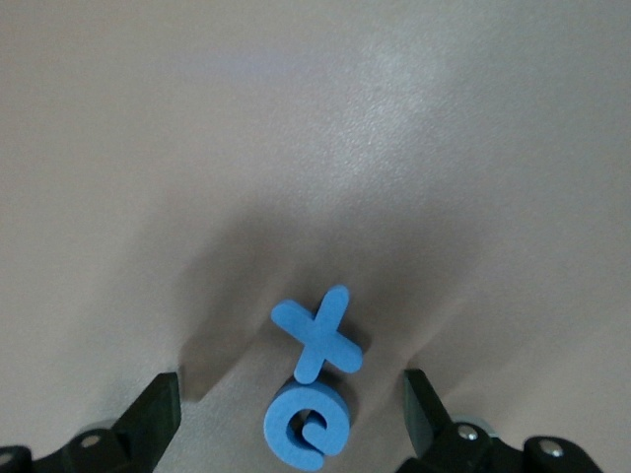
1. What's the depth of point (144, 37) in this frame? Tell me briefly.
About 13.7 cm from the camera.
2. How far apart, point to point, are point (611, 216) and point (104, 201)? Tell me briefly.
18.7 cm
3. Distance of point (235, 282) from the lens? Tell me briefly.
Roughly 14.4 cm from the viewpoint.
